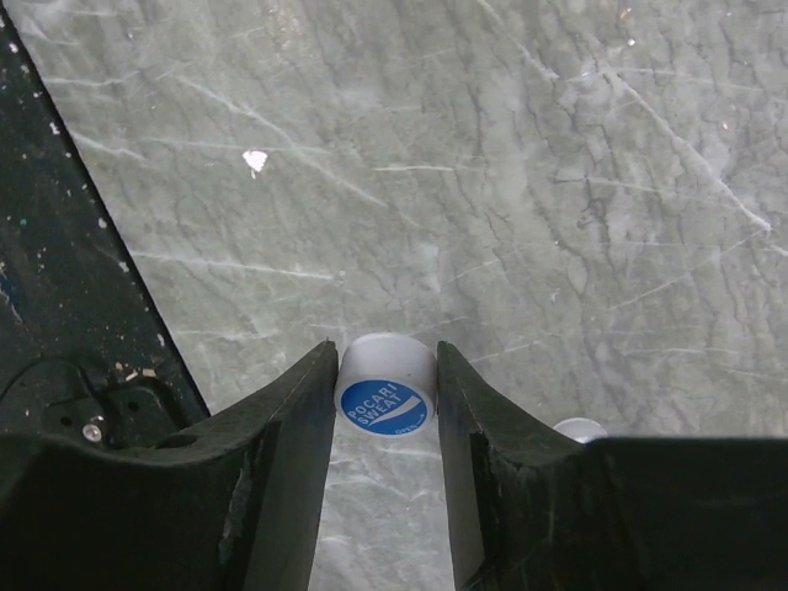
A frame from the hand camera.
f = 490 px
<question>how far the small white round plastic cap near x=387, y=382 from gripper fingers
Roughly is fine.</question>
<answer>18 mm</answer>
